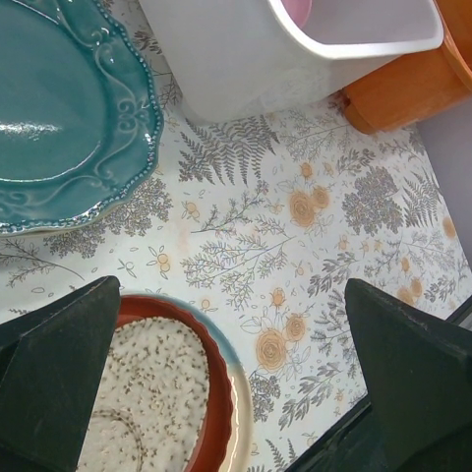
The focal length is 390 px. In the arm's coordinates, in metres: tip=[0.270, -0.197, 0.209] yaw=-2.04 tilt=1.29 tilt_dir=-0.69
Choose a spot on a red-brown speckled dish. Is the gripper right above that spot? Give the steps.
Red-brown speckled dish: at (137, 307)
Where the gripper would land: (86, 329)
Gap right in the picture ≈ 0.031 m
Gap up in the picture ≈ 0.017 m
Picture right, in the arm's axes = (cos(yaw), sin(yaw)) = (cos(-2.04), sin(-2.04)) = (-0.452, -0.892)
Picture up, in the arm's axes = (-sin(yaw), cos(yaw)) = (0.892, -0.452)
Move = gap right · picture right + gap up · picture up = 0.031 · (-0.452, -0.892) + 0.017 · (0.892, -0.452) = (0.001, -0.035) m
New position = tip + move = (0.270, -0.197) + (0.001, -0.035) = (0.271, -0.232) m
Distance to move = √(0.001² + (-0.035)²) = 0.035 m
Lined up (within 0.02 m)? 0.035 ≥ 0.02, so no
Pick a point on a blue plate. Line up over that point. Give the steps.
Blue plate: at (44, 115)
Where the gripper would land: (86, 329)
Gap right in the picture ≈ -0.062 m
Gap up in the picture ≈ 0.131 m
Picture right, in the arm's axes = (cos(yaw), sin(yaw)) = (cos(-2.04), sin(-2.04)) = (-0.452, -0.892)
Picture up, in the arm's axes = (-sin(yaw), cos(yaw)) = (0.892, -0.452)
Move = gap right · picture right + gap up · picture up = -0.062 · (-0.452, -0.892) + 0.131 · (0.892, -0.452) = (0.145, -0.004) m
New position = tip + move = (0.270, -0.197) + (0.145, -0.004) = (0.415, -0.201) m
Distance to move = √(0.145² + (-0.004)²) = 0.145 m
Lined up before the move (within 0.02 m)? 0.145 ≥ 0.02, so no
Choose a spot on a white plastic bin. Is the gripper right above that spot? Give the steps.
White plastic bin: at (241, 61)
Where the gripper would land: (86, 329)
Gap right in the picture ≈ 0.057 m
Gap up in the picture ≈ 0.196 m
Picture right, in the arm's axes = (cos(yaw), sin(yaw)) = (cos(-2.04), sin(-2.04)) = (-0.452, -0.892)
Picture up, in the arm's axes = (-sin(yaw), cos(yaw)) = (0.892, -0.452)
Move = gap right · picture right + gap up · picture up = 0.057 · (-0.452, -0.892) + 0.196 · (0.892, -0.452) = (0.149, -0.139) m
New position = tip + move = (0.270, -0.197) + (0.149, -0.139) = (0.419, -0.336) m
Distance to move = √(0.149² + (-0.139)²) = 0.204 m
Lined up (within 0.02 m)? 0.204 ≥ 0.02, so no
